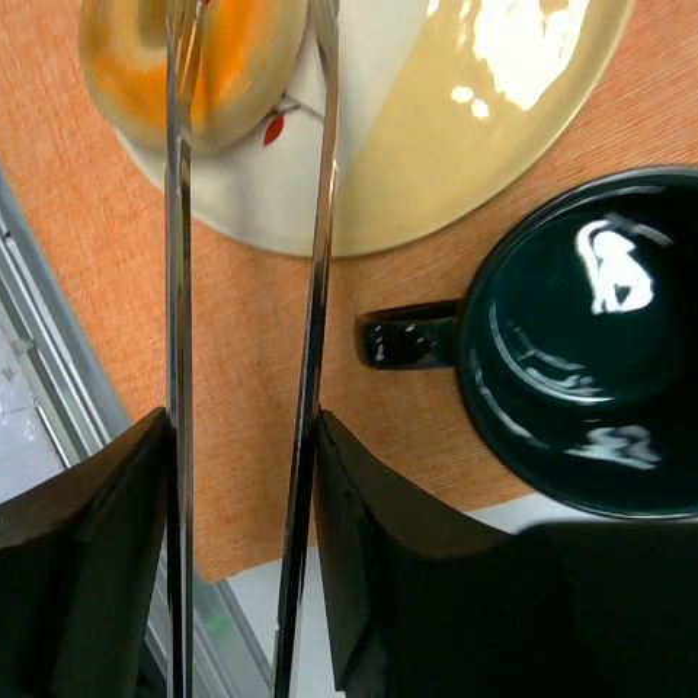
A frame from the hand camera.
Say whether the arm needs to shift left or right to align with the dark green cup at <601, 351>. right
tcp to the dark green cup at <601, 351> along the approach axis, how far
(in millimeters) Leave out the unit. 49
